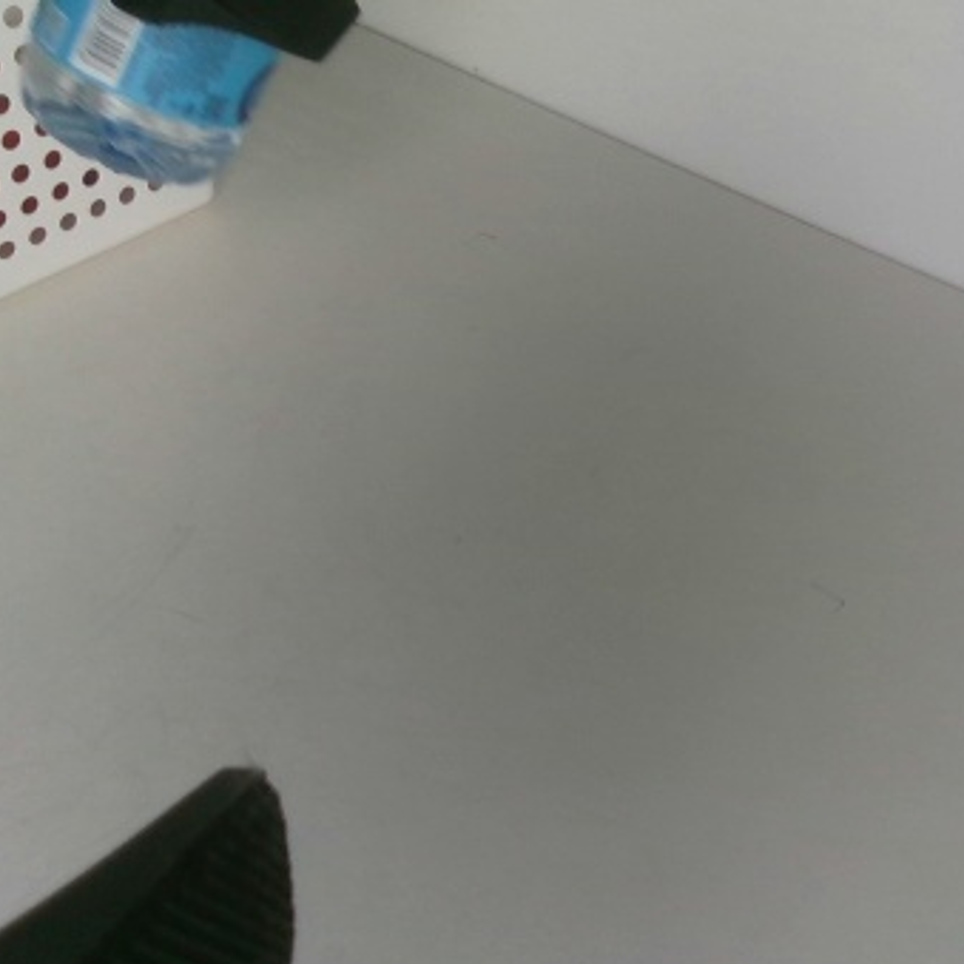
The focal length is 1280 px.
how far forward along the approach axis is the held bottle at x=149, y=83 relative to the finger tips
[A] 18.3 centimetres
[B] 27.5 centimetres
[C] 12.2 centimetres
B
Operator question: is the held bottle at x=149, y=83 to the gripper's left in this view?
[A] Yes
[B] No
A
